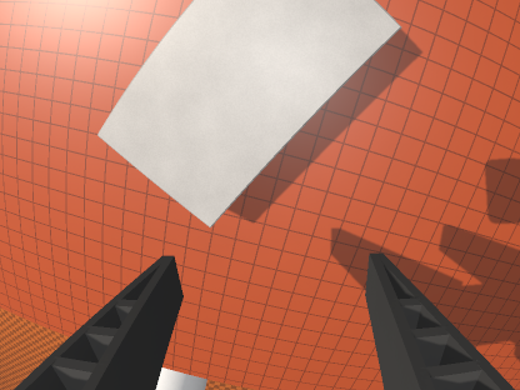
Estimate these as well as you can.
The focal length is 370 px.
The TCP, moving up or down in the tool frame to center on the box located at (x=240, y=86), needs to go 0.056 meters up.
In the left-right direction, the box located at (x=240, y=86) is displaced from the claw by 0.017 meters left.
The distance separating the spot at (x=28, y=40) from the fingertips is 0.215 meters.
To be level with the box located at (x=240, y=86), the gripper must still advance 0.069 meters.
